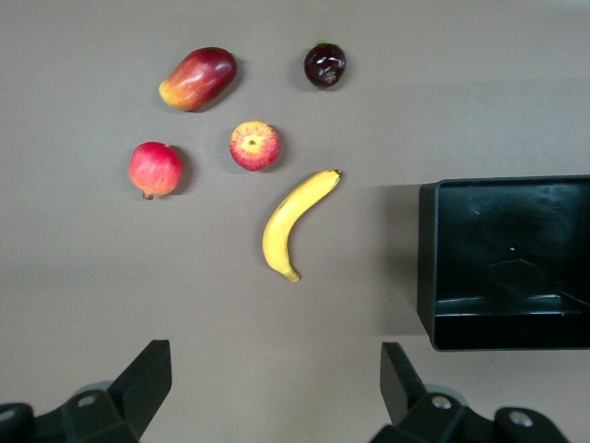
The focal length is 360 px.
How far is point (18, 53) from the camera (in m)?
0.561
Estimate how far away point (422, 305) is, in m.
0.558
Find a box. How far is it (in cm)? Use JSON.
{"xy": [426, 268], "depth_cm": 52.6}
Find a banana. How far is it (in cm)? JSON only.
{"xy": [282, 220], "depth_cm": 54.8}
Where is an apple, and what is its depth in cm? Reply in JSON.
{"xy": [254, 146], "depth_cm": 50.8}
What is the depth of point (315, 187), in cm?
54.1
